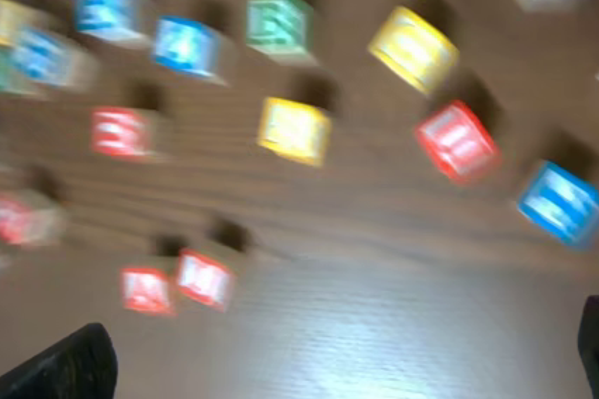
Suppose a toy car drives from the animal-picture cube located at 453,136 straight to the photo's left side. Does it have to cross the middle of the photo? Yes
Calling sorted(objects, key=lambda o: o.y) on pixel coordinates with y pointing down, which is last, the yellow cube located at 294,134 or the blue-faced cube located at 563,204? The blue-faced cube
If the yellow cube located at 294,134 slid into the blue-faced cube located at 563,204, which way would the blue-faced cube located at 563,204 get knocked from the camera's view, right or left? Right
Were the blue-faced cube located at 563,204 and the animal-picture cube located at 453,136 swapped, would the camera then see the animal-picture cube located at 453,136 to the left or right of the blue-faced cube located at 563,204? Right
